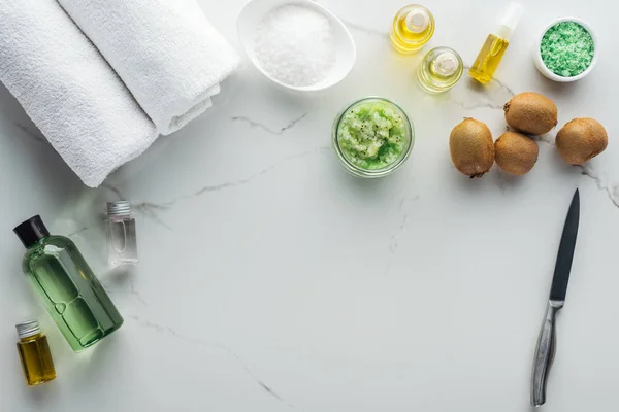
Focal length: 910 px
A gripper closing on the white ceramic bowl at x=551, y=73 needs an opening of about 0.060 m.
From the lens, the small clear bottle at x=121, y=234 is about 0.881 m away.
Judging from the image, the small glass bottle with dropper at x=34, y=353 is about 0.060 m long.
